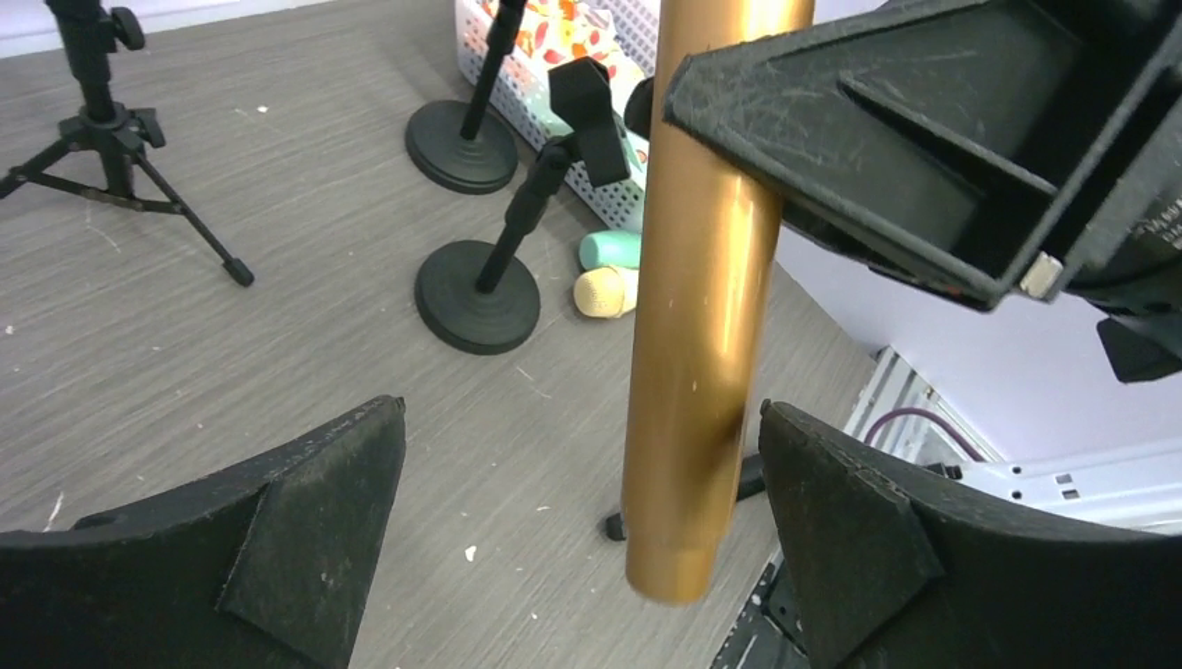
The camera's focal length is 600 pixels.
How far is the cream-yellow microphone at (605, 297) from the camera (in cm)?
52.9
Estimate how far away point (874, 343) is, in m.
0.76
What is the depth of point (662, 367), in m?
0.15
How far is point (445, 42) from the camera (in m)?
0.67
